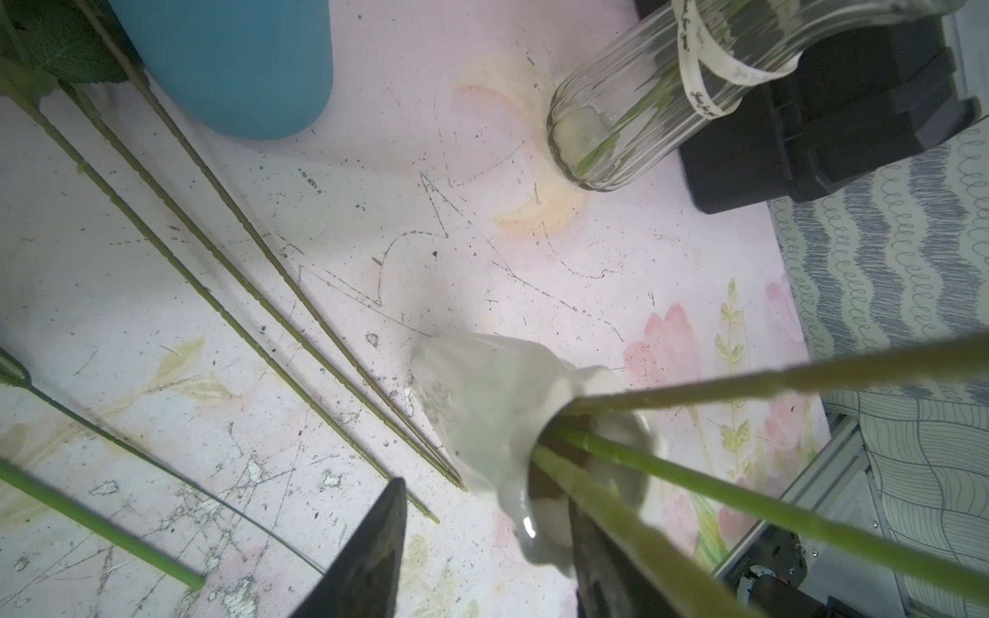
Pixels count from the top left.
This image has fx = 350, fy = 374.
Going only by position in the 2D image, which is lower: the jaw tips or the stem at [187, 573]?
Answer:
The stem at [187, 573].
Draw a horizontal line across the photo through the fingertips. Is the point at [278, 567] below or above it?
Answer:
Below.
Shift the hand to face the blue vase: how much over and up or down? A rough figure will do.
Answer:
Left: 115 mm, up: 109 mm.
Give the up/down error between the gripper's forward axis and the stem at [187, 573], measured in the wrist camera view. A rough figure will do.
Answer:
Down: 128 mm.
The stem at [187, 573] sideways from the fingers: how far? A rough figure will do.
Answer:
Left: 168 mm.
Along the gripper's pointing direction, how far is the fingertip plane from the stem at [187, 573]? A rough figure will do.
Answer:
46 mm.
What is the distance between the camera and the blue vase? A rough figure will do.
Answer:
160 mm.
